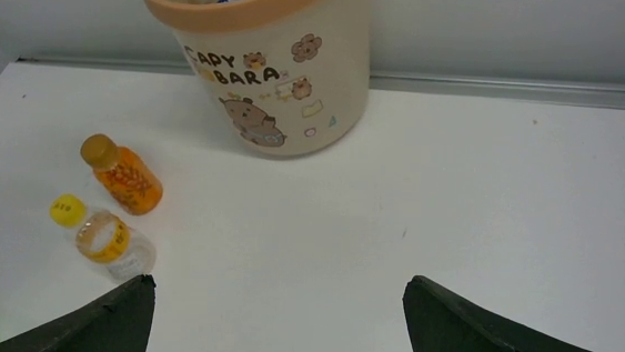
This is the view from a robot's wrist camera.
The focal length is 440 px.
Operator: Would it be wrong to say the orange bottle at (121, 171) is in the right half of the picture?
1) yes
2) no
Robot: 1) yes
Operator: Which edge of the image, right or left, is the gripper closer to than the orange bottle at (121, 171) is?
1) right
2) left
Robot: 1) right
